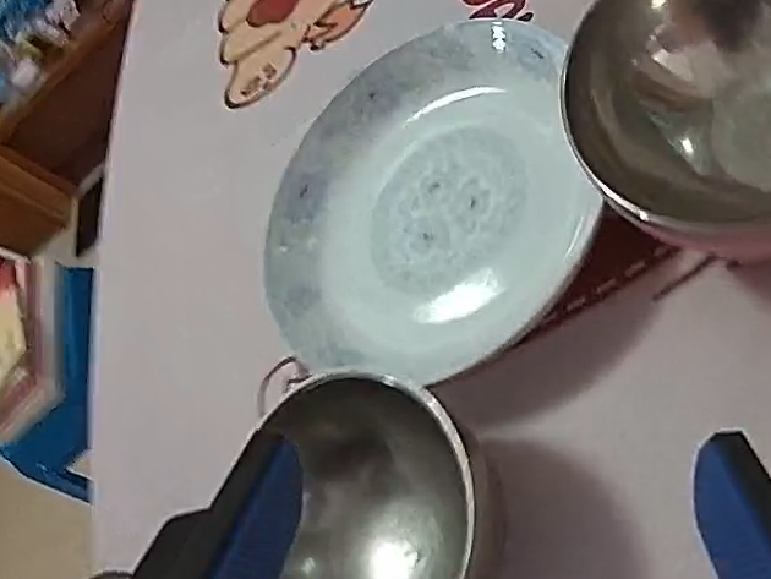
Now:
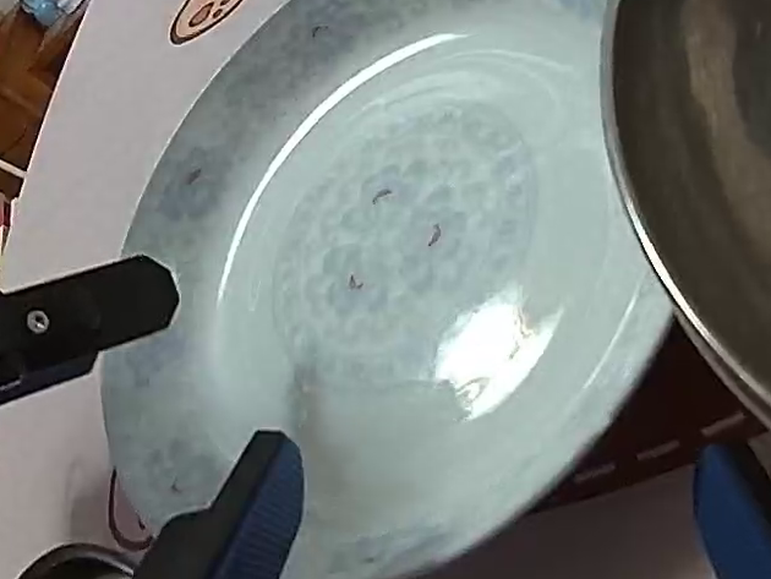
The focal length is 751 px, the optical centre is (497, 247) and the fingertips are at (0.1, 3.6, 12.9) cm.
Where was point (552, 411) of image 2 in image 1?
[551, 270]
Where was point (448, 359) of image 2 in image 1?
[491, 263]
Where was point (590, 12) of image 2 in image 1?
[542, 74]
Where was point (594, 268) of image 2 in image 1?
[565, 201]
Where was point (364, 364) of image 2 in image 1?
[442, 276]
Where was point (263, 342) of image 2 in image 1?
[372, 280]
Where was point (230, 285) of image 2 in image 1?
[342, 253]
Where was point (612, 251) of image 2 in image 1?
[573, 191]
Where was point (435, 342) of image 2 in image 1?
[482, 256]
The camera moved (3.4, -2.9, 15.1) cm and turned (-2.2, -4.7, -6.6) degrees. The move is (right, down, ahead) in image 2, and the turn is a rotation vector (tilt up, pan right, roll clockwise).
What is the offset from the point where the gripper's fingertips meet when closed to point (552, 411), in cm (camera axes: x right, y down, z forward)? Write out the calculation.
In image 1: (551, 270)
Lens distortion: small
Corrected for the turn = (551, 270) rotated by (2.2, 4.7, 6.6) degrees = (612, 251)
Disparity in y = 251 − 411 = -160 px
Pixels from centre = 251 − 247 = 4 px
Depth = (focal length × move down − pixels from centre × move ahead) ÷ disparity = (751 × (-2.9) − 4 × 15.1) ÷ (-160) = (-2177.9 − 60.4) ÷ (-160) = -2238.3 ÷ (-160) = 14.0 cm
Right of the camera = (x − centre x) × depth ÷ focal length = (552 − 497) × 14.0 ÷ 751 = 1.0 cm
Down from the camera = (y − centre y) × depth ÷ focal length = (411 − 247) × 14.0 ÷ 751 = 3.1 cm
Offset = (right, down, depth) − fingertips = (1.0, 3.1, 14.0) − (0.1, 3.6, 12.9) = (0.9, -0.5, 1.1) cm
Between the fingers? maybe
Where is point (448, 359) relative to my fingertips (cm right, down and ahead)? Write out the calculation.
In image 1: (491, 263)
Lens distortion: small
Corrected for the turn = (491, 263) rotated by (2.2, 4.7, 6.6) degrees = (552, 237)
Disparity in y = 237 − 359 = -122 px
Pixels from centre = 237 − 247 = -10 px
Depth = (focal length × move down − pixels from centre × move ahead) ÷ disparity = (751 × (-2.9) − (-10) × 15.1) ÷ (-122) = (-2177.9 − (-151)) ÷ (-122) = -2026.9 ÷ (-122) = 16.6 cm
Right of the camera = (x − centre x) × depth ÷ focal length = (448 − 497) × 16.6 ÷ 751 = -1.1 cm
Down from the camera = (y − centre y) × depth ÷ focal length = (359 − 247) × 16.6 ÷ 751 = 2.5 cm
Offset = (right, down, depth) − fingertips = (-1.1, 2.5, 16.6) − (0.1, 3.6, 12.9) = (-1.2, -1.1, 3.7) cm
Between the fingers? no
